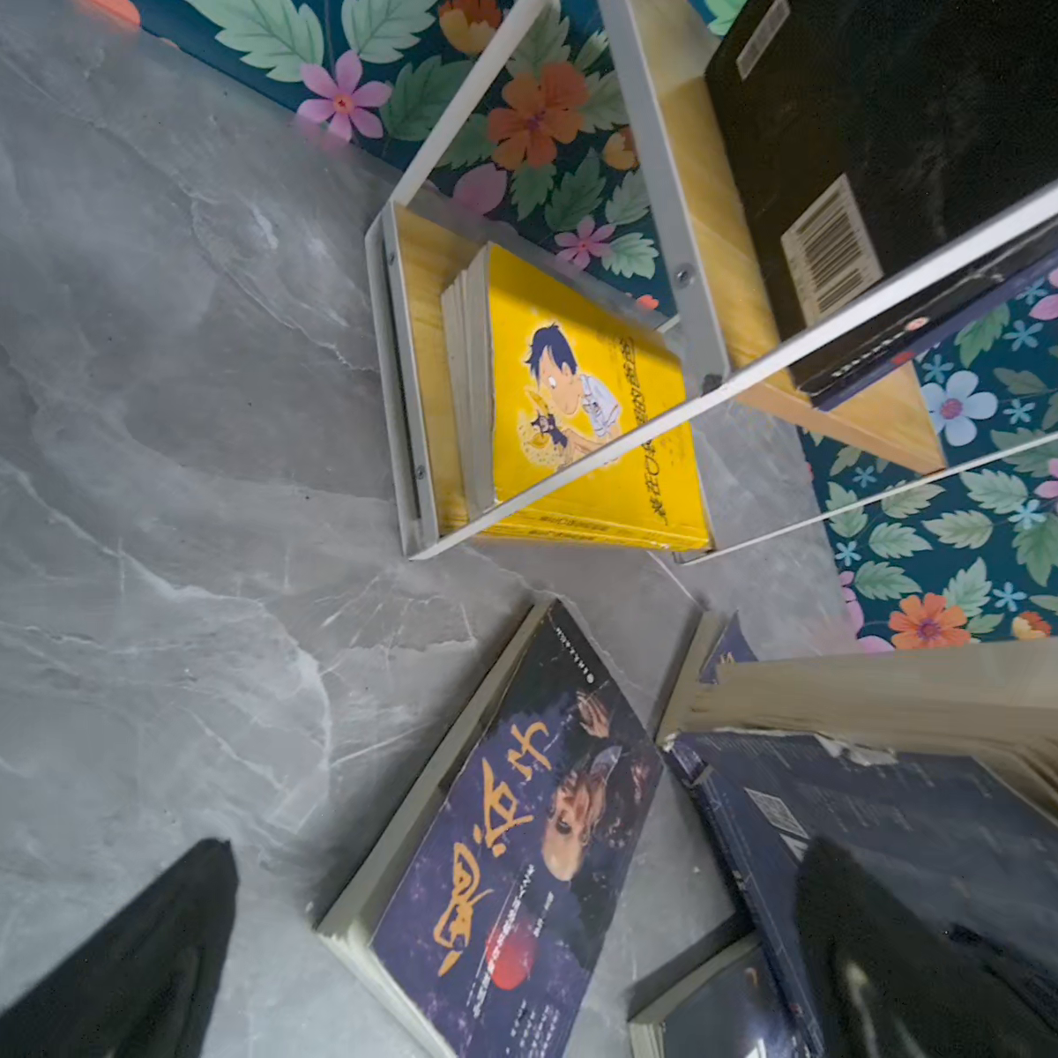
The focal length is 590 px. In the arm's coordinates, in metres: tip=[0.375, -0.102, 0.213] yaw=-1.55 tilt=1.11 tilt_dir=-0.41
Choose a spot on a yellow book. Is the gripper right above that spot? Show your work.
Yellow book: pixel (563, 376)
Spot straight below the gripper: (176, 878)
Gap right in the picture: about 0.137 m
Gap up in the picture: about 0.254 m
Picture right, in the arm's axes = (cos(yaw), sin(yaw)) = (cos(-1.55), sin(-1.55)) = (0.021, -1.000)
Picture up, in the arm's axes = (-sin(yaw), cos(yaw)) = (1.000, 0.021)
Move = gap right * picture right + gap up * picture up = 0.137 * (0.021, -1.000) + 0.254 * (1.000, 0.021) = (0.257, -0.132) m
Goal = tip + move = (0.375, -0.102) + (0.257, -0.132) = (0.632, -0.234) m
Distance to move = sqrt(0.257^2 + (-0.132)^2) = 0.289 m
Lined up (within 0.02 m)? 0.289 >= 0.02, so no
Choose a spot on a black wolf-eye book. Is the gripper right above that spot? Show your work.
Black wolf-eye book: pixel (904, 115)
Spot straight below the gripper: (176, 878)
Gap right in the picture: about 0.093 m
Gap up in the picture: about 0.194 m
Picture right, in the arm's axes = (cos(yaw), sin(yaw)) = (cos(-1.55), sin(-1.55)) = (0.021, -1.000)
Picture up, in the arm's axes = (-sin(yaw), cos(yaw)) = (1.000, 0.021)
Move = gap right * picture right + gap up * picture up = 0.093 * (0.021, -1.000) + 0.194 * (1.000, 0.021) = (0.196, -0.089) m
Goal = tip + move = (0.375, -0.102) + (0.196, -0.089) = (0.571, -0.191) m
Distance to move = sqrt(0.196^2 + (-0.089)^2) = 0.215 m
Lined up (within 0.02 m)? 0.215 >= 0.02, so no
